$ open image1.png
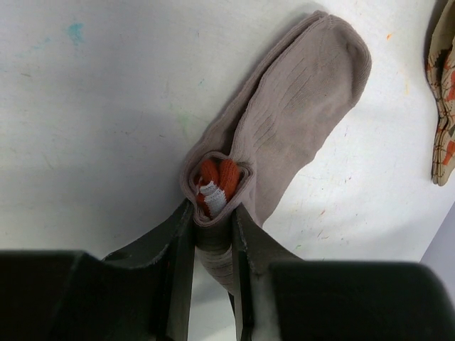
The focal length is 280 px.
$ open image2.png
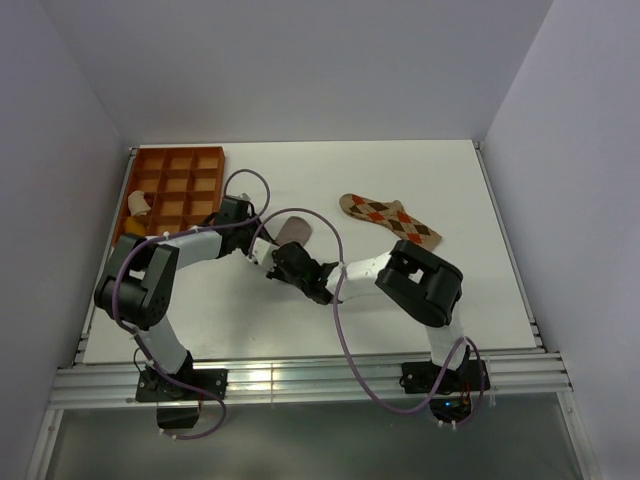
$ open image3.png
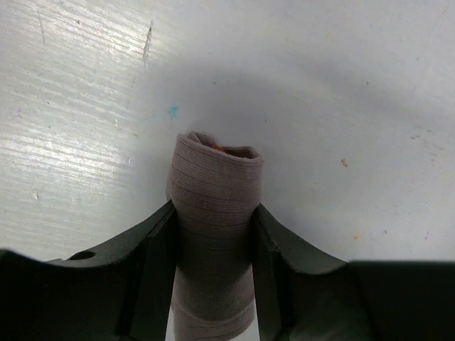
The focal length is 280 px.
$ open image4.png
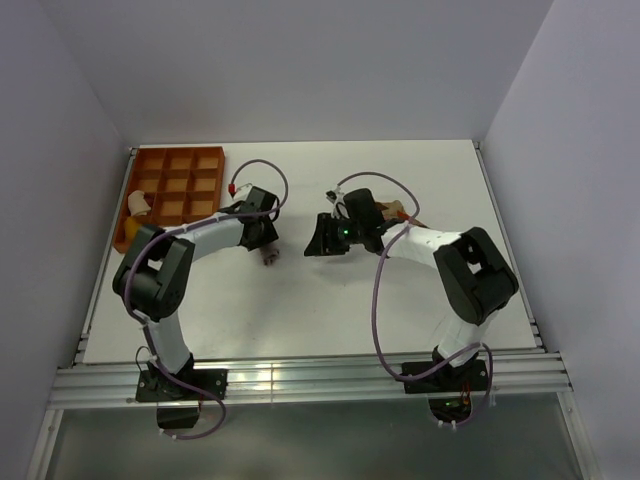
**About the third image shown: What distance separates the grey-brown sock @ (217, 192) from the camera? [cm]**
11.9

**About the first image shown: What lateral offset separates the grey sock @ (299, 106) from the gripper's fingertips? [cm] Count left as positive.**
-4.9

